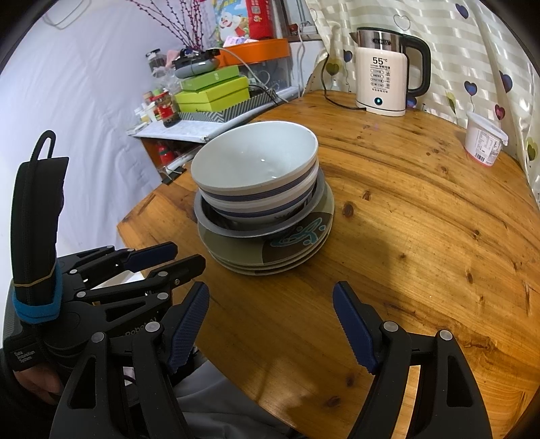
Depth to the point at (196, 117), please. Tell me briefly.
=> Estimated at 0.579 m.
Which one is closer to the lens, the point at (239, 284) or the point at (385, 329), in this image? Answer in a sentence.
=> That's the point at (385, 329).
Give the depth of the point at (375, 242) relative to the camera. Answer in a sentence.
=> The point at (375, 242) sits about 0.202 m away.
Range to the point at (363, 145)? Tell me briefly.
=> Estimated at 0.326 m.
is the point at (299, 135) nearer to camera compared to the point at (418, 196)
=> yes
